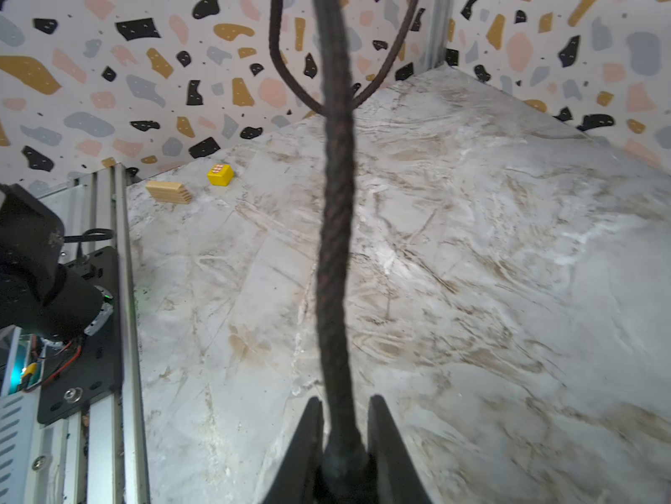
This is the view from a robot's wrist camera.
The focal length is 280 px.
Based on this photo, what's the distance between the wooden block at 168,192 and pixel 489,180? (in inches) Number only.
19
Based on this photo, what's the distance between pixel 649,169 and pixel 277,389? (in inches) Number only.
23
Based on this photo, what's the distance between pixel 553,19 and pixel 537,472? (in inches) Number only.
24
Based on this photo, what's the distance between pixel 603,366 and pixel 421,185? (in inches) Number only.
11
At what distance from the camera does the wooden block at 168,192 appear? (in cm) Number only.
44
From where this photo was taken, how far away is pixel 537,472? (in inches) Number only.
9
